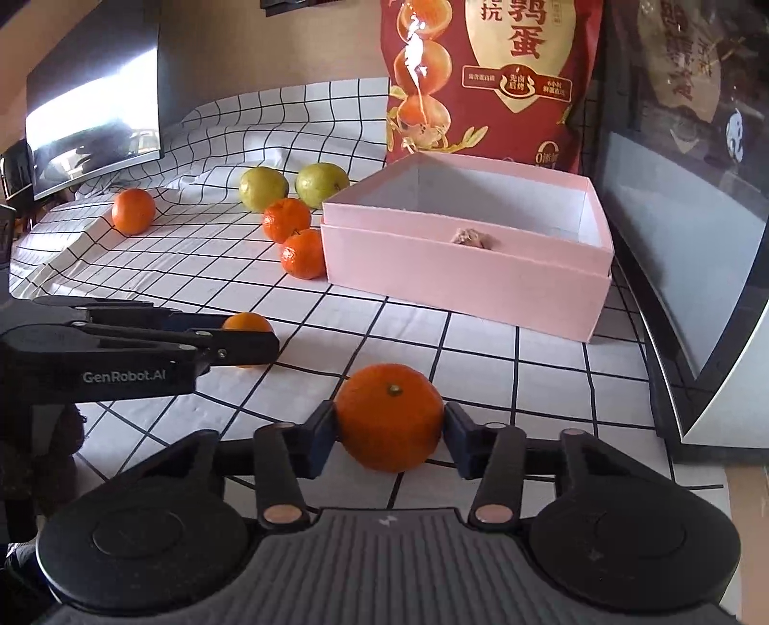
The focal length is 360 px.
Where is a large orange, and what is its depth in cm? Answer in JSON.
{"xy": [388, 406], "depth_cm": 11.7}
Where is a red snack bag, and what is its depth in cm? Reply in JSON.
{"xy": [489, 79], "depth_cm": 30.2}
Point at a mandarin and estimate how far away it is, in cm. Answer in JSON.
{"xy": [287, 218], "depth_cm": 32.1}
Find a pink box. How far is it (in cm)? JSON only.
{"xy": [540, 276], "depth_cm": 20.0}
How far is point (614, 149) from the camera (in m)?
0.292
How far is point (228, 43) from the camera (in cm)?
44.3
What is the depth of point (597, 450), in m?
0.073
